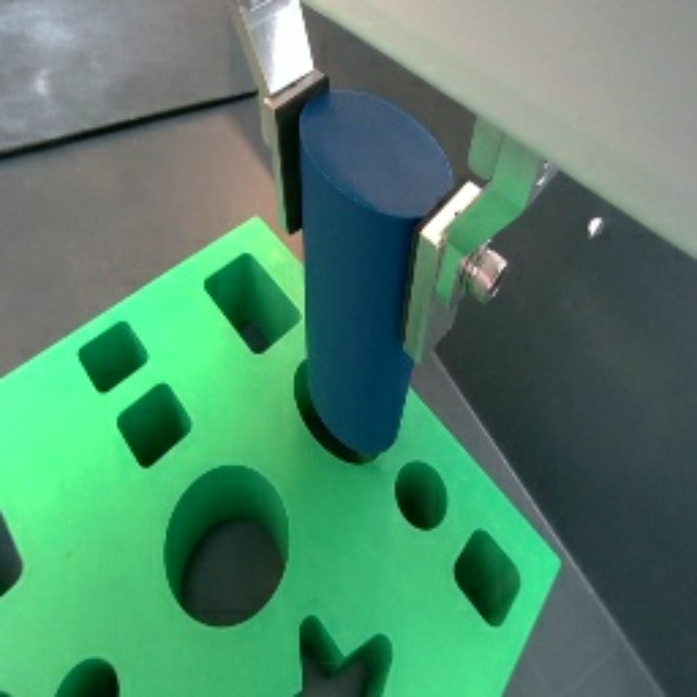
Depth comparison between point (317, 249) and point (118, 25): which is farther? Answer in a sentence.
The farther one is point (118, 25).
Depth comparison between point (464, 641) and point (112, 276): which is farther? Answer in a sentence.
The farther one is point (112, 276).
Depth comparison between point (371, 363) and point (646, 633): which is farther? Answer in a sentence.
The farther one is point (646, 633).
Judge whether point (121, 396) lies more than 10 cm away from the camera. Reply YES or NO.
YES
